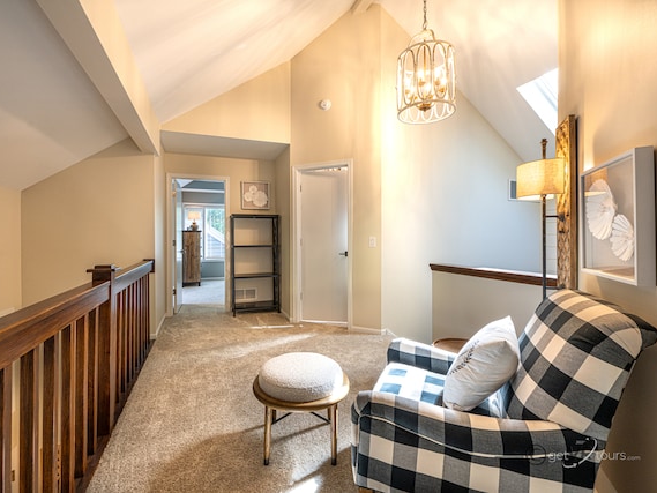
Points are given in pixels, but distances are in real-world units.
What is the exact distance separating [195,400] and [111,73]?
206 cm

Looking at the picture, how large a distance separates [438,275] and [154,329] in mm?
3085

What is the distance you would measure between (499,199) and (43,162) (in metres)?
4.80

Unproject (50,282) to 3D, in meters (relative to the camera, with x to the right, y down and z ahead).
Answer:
(-2.85, 0.37, 3.24)

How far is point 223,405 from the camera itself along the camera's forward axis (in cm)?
210

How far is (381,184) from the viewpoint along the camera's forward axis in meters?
3.51

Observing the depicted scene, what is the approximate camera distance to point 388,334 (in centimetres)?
353

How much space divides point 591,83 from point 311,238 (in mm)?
2995

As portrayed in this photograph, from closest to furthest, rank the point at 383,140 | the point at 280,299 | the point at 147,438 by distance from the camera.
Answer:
the point at 147,438 → the point at 383,140 → the point at 280,299

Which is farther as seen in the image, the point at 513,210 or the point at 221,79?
the point at 513,210

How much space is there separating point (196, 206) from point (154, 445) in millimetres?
6745

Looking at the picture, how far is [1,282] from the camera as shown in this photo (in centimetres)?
293

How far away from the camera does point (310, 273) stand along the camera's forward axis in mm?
4066

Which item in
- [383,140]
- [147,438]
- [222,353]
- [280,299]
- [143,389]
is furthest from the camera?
[280,299]

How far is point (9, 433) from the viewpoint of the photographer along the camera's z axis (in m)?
0.87

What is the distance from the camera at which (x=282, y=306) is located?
452cm

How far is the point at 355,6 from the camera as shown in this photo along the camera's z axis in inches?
138

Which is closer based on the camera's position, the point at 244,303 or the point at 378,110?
the point at 378,110

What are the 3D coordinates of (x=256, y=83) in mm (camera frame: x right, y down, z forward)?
(-877, -1983, 3912)

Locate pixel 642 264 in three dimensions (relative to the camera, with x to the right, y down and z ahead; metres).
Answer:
(1.05, 0.06, 1.10)

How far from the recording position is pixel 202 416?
198 cm

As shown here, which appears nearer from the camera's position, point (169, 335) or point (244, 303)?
point (169, 335)

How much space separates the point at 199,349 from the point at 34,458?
2085 mm
